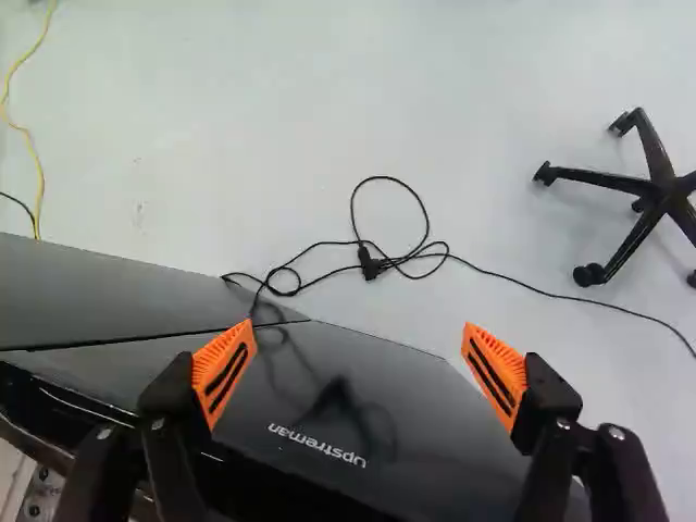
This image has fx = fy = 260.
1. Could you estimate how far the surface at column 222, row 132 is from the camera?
Approximately 44.5 in.
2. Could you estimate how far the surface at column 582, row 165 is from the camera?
Approximately 36.1 in.
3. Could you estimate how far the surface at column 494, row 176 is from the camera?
Approximately 37.4 in.
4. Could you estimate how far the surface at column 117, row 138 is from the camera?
Approximately 47.2 in.
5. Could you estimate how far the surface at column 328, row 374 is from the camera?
Approximately 12.7 in.
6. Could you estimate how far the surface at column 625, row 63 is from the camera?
Approximately 37.4 in.
